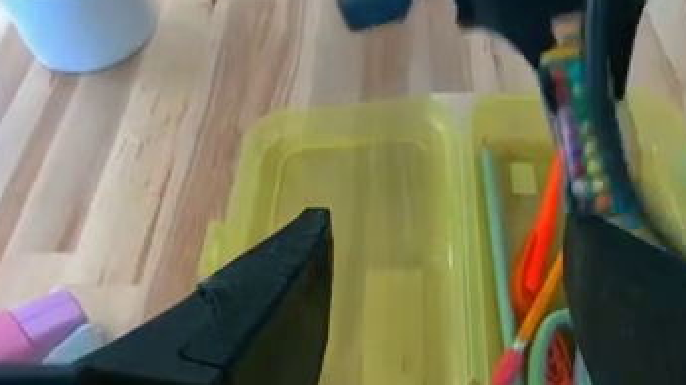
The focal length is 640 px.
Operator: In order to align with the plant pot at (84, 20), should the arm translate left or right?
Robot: Left.
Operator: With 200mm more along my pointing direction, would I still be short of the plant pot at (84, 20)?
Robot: Yes.
